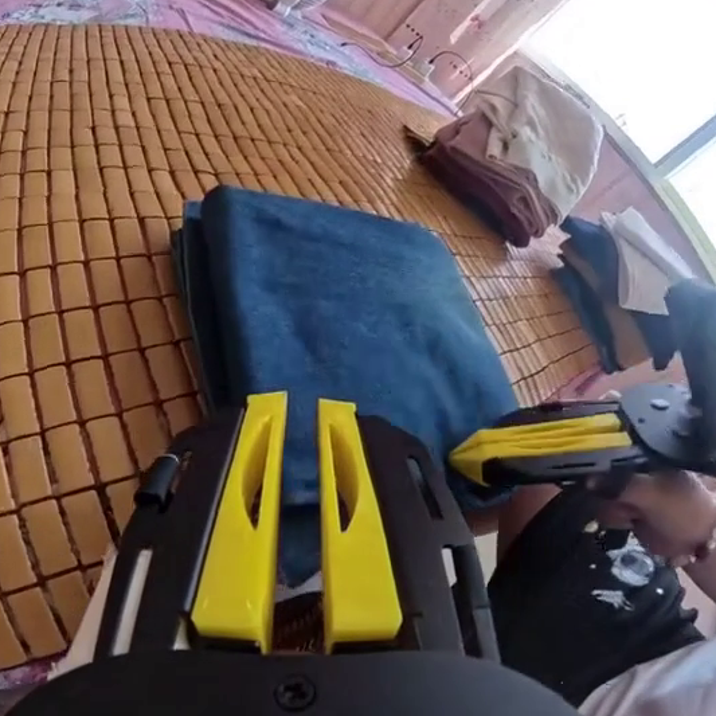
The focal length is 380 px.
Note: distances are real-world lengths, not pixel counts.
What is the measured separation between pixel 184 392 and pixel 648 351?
944 millimetres

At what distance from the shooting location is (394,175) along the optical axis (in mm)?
611

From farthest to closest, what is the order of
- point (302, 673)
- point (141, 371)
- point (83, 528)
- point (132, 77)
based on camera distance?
point (132, 77), point (141, 371), point (83, 528), point (302, 673)

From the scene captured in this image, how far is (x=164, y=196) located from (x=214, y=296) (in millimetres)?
162

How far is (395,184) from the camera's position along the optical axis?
589 millimetres

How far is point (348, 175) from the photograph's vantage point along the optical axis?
0.52 metres

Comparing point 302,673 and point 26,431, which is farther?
point 26,431

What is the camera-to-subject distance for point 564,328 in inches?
28.67

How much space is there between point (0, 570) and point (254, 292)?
0.22 m

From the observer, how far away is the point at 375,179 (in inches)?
21.87

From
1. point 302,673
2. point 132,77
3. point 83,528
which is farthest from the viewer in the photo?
point 132,77

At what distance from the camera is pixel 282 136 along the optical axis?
0.48 m

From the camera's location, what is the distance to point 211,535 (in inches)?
2.72

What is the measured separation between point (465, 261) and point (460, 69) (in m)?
1.78

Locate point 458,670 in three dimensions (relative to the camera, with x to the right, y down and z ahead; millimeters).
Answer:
(17, 47, 45)

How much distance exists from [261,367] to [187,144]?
32.4cm

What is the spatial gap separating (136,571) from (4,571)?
16.3 cm

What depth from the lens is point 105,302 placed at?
22.6cm

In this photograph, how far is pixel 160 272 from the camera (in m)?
0.26

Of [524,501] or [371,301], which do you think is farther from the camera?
[524,501]

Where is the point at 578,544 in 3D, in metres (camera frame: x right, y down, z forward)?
(0.226, 0.178, 0.315)

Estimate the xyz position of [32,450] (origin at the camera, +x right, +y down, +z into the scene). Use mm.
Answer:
(-181, 48, 156)

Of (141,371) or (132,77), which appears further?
(132,77)
